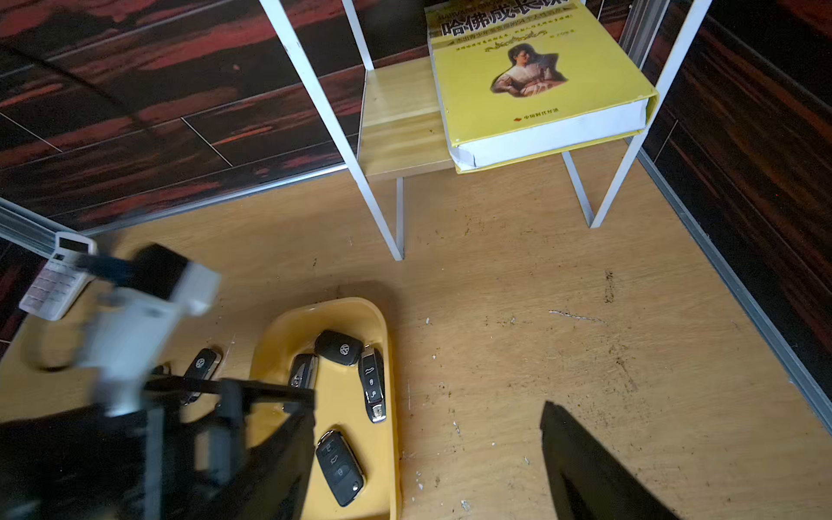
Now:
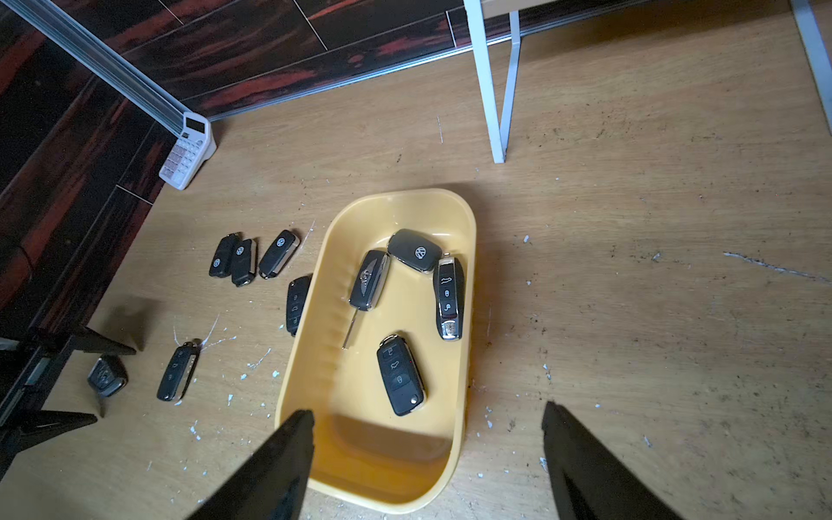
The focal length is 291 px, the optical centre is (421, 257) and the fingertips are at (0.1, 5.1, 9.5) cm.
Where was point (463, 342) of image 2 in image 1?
[389, 421]
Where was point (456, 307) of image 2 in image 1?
[380, 391]
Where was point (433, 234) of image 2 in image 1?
[353, 330]
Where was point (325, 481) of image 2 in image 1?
out of view
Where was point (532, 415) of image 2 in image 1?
[451, 467]
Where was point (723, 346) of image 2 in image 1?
[558, 376]
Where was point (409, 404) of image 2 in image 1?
[351, 492]
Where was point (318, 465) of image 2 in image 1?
out of view
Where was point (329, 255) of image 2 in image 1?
[257, 369]
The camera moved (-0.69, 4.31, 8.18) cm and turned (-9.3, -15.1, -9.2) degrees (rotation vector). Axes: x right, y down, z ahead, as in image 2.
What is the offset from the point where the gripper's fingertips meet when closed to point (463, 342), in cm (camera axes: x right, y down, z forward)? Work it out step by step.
Match in image 1: (389, 421)
Lens distortion: small, but non-square pixels can throw off triangulation
Depth by eye ≈ 22.3 cm
Right of the camera ≈ 3.3 cm
Down from the camera ≈ 6.0 cm
Offset = (right, down, depth) − fingertips = (3.3, 6.0, 22.3) − (0.1, 5.1, 9.5) = (3.2, 0.9, 12.8) cm
Between the fingers? no
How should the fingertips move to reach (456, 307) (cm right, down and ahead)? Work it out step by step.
Match in image 1: (380, 391)
Lens distortion: small, but non-square pixels can throw off triangulation
Depth by eye ≈ 28.1 cm
Right of the camera ≈ 3.4 cm
Down from the camera ≈ 4.4 cm
Offset = (right, down, depth) − fingertips = (3.4, 4.4, 28.1) − (0.1, 5.1, 9.5) = (3.3, -0.7, 18.6) cm
Between the fingers? no
